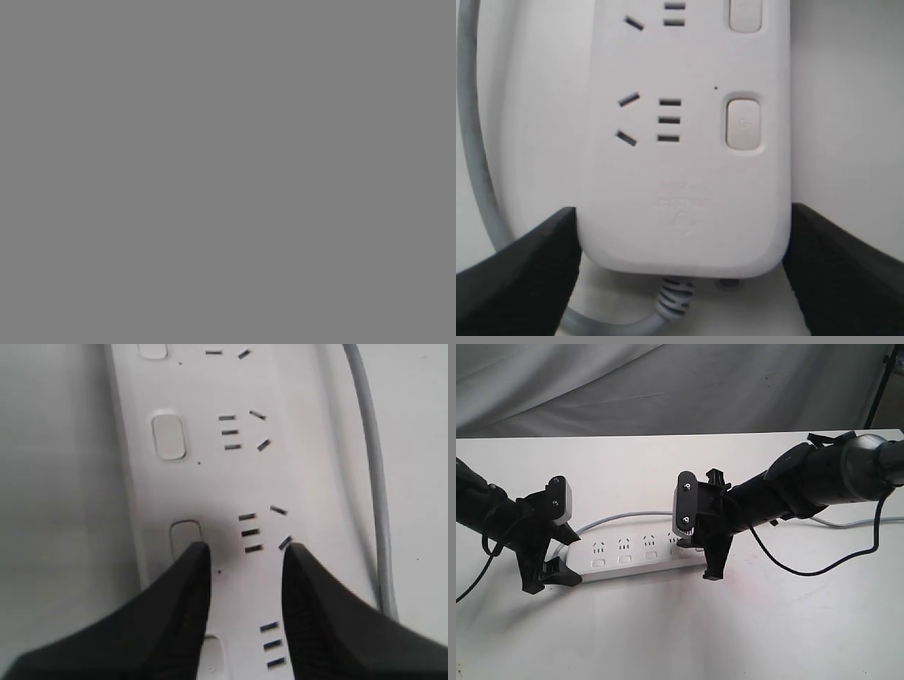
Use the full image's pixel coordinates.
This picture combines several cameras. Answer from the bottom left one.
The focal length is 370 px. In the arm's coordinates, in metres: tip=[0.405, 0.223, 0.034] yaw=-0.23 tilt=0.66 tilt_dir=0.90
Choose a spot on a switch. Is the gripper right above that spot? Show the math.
Switch: pixel (182, 533)
Going straight down, the gripper lands at: (225, 586)
Error right in the picture ≈ -0.018 m
Error up in the picture ≈ 0.018 m
Picture right, in the arm's axes = (cos(yaw), sin(yaw)) = (cos(-0.23), sin(-0.23)) = (0.974, -0.228)
Picture up, in the arm's axes = (-sin(yaw), cos(yaw)) = (0.228, 0.974)
Move = error right × picture right + error up × picture up = -0.018 × (0.974, -0.228) + 0.018 × (0.228, 0.974) = (-0.013, 0.022) m
Goal = tip + move = (0.405, 0.223) + (-0.013, 0.022) = (0.392, 0.245) m
Distance to move = √((-0.013)² + 0.022²) = 0.026 m
Lined up (within 0.02 m)? 0.026 ≥ 0.02, so no
